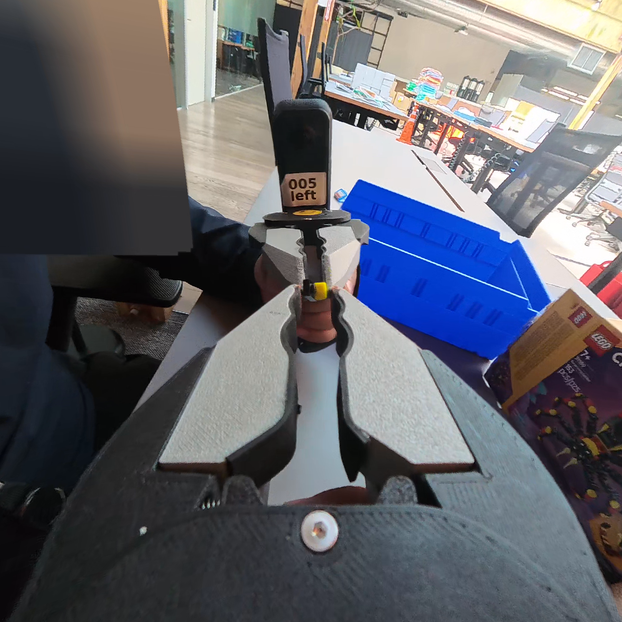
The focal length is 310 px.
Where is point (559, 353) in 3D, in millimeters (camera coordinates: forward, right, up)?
(287, 236, -40)

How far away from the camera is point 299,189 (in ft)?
0.90

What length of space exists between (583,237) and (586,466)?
5381mm

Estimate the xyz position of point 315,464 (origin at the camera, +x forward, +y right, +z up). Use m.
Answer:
(0.246, 0.004, -0.123)

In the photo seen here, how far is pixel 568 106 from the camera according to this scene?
190.06 inches

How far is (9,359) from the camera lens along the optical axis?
0.23m

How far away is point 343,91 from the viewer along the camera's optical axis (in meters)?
2.83

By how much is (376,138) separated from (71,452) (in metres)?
1.82

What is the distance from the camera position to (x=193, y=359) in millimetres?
91

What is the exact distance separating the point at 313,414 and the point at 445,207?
916 mm

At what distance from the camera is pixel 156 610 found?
1.62 inches

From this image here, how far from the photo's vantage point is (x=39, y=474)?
0.25 meters

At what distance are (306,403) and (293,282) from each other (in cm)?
16.2

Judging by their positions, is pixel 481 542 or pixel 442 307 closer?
pixel 481 542

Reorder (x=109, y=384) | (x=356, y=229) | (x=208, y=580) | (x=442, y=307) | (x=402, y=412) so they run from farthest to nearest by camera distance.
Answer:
(x=109, y=384) > (x=442, y=307) > (x=356, y=229) > (x=402, y=412) > (x=208, y=580)

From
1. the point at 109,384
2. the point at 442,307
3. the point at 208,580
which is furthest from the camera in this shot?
the point at 109,384

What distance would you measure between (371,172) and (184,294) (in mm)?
955

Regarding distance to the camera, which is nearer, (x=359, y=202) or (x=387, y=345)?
(x=387, y=345)

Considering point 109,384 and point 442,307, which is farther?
point 109,384

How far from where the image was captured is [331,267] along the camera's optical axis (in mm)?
164

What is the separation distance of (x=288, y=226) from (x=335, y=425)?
177mm

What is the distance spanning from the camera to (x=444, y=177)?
1.36 m

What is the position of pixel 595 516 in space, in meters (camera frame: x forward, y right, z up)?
(0.238, 0.228, -0.165)
